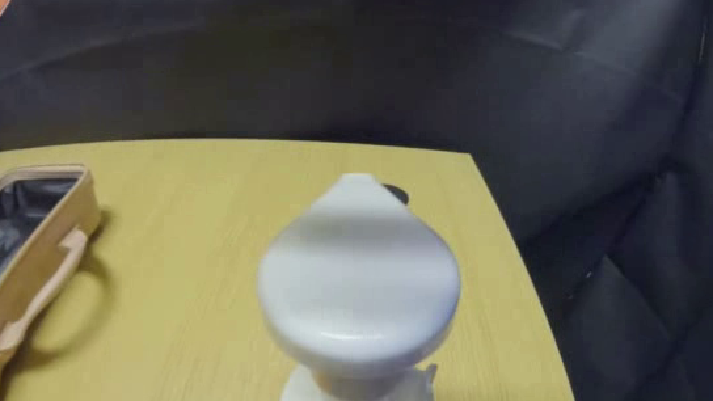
**Question:** Depth-wise, which is further back, the spot at (581, 212) or the white pump bottle located at (359, 291)?
**Answer:** the spot at (581, 212)

**Question:** Checking: how far is the white pump bottle located at (359, 291) from the table located at (195, 370)? Give it in centimeters. A rough figure will do. Don't use digits.
**Answer:** twenty-nine centimetres

**Question:** Of the table located at (195, 370) and the spot at (368, 248), which is a longer way from the camera?
**Answer:** the table located at (195, 370)

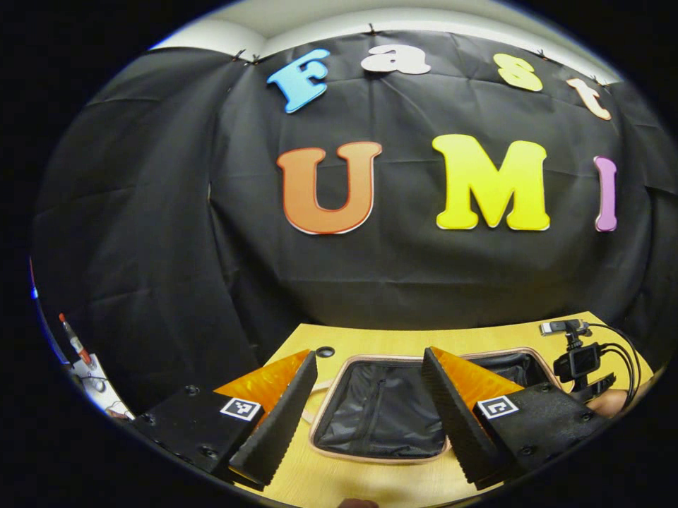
**Question:** Depth-wise, which is further back, the spot at (268, 138) or the spot at (464, 154)?
**Answer:** the spot at (268, 138)

**Question:** Checking: how far is the tabletop located at (376, 337) from the spot at (299, 139)? Give it in centimeters. A rough figure will do. Don't use digits.
**Answer:** seventy-three centimetres

**Question:** Of the spot at (470, 135) and the tabletop located at (376, 337), which is a longer way from the camera?
**Answer:** the tabletop located at (376, 337)

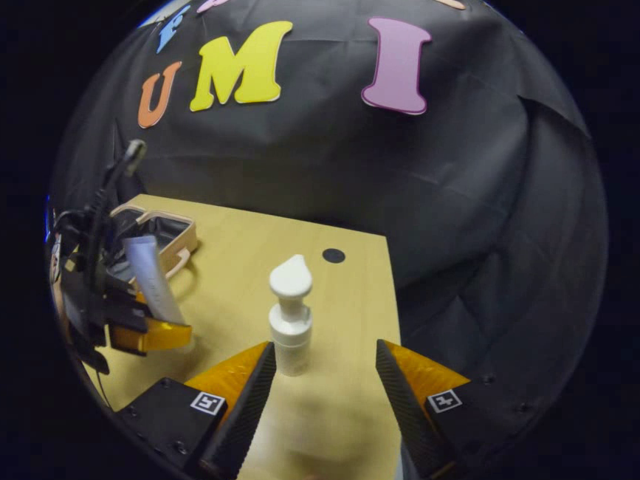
**Question:** Depth-wise, which is further back, the open suitcase located at (167, 232) or the pump bottle located at (291, 317)?
**Answer:** the open suitcase

**Question:** Checking: how far is the open suitcase located at (167, 232) from the spot at (263, 331)? Give it in centimeters. A rough figure will do. Don't use digits.
**Answer:** forty-three centimetres

**Question:** Of the spot at (179, 392) and the tube located at (152, 281), which is a longer way from the camera?
**Answer:** the tube located at (152, 281)

